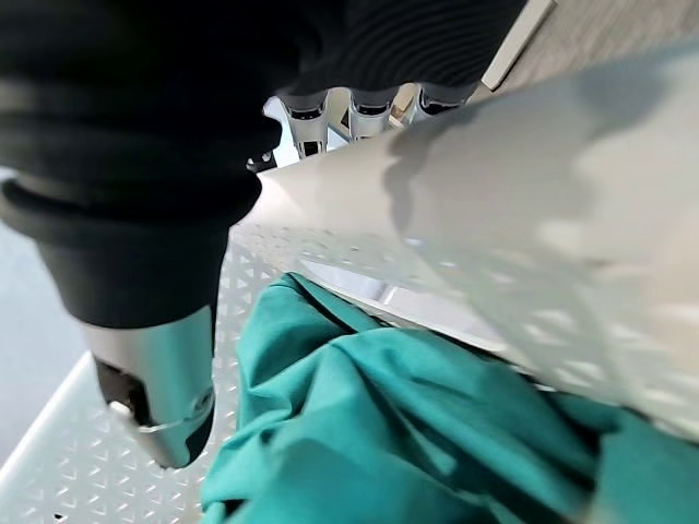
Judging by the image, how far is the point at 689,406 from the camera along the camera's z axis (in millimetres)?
59

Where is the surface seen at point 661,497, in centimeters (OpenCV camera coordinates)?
(5.8, 3.9, 6.0)

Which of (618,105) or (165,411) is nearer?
(618,105)

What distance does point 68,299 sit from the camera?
0.07m

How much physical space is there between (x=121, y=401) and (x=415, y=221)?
0.08 m

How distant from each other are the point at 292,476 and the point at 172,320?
0.05m

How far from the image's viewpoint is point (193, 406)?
0.318 ft

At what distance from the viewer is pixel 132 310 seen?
69mm

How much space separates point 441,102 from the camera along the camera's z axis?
3.98 inches

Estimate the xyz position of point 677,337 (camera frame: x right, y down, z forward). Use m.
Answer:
(0.047, 0.008, 0.046)

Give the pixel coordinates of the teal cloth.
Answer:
(415, 427)

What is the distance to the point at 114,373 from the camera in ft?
0.27

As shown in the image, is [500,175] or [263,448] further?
[263,448]

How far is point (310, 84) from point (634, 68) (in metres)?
0.05

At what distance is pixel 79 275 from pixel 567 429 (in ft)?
0.34

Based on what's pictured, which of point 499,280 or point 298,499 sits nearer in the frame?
point 499,280

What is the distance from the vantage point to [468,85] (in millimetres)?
92

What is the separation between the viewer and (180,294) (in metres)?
0.07
